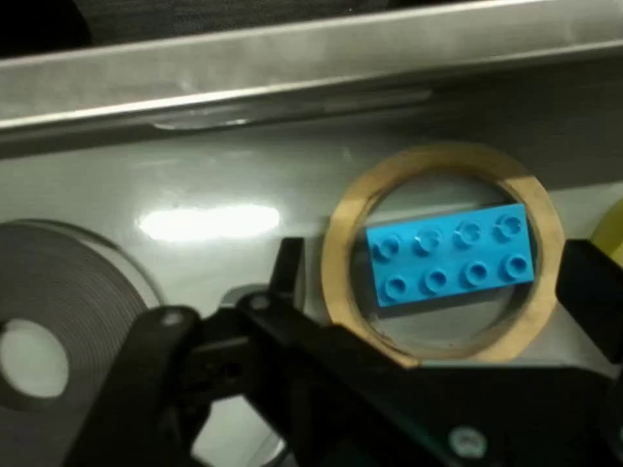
How far back from the spot at (480, 440) is the open drawer at (320, 65) along the optical axis (meters)? Round it.
0.10 meters
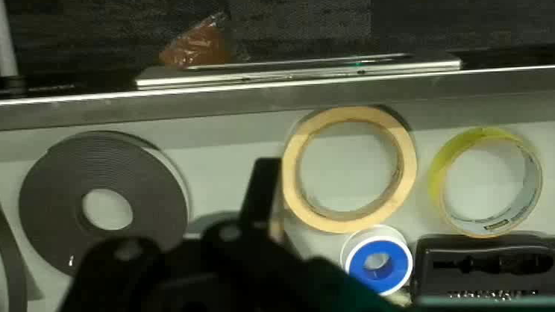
How far back from the spot at (178, 291) is the spot at (363, 90) along the optical axis (meters)? Round it.
0.24 meters
